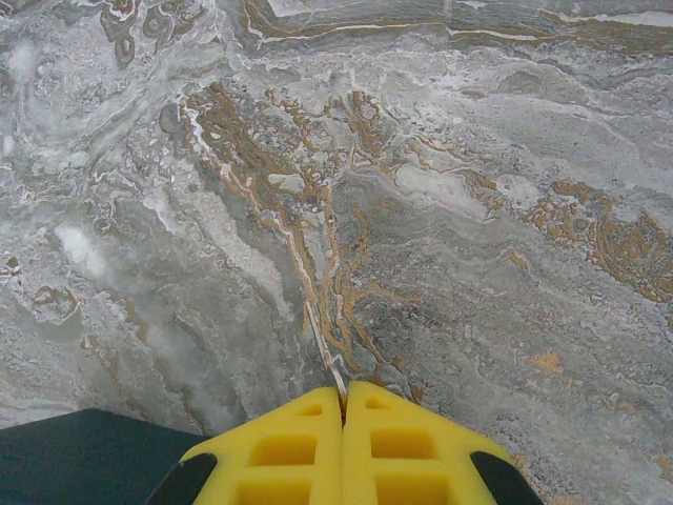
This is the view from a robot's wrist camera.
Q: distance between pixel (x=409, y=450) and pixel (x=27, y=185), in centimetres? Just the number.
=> 21.0
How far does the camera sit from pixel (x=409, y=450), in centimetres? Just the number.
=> 7.3
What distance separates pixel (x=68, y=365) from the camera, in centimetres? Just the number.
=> 17.1
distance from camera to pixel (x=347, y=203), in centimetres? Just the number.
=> 17.0
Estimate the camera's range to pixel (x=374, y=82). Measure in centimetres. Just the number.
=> 17.9
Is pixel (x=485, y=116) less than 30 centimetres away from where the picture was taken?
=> yes
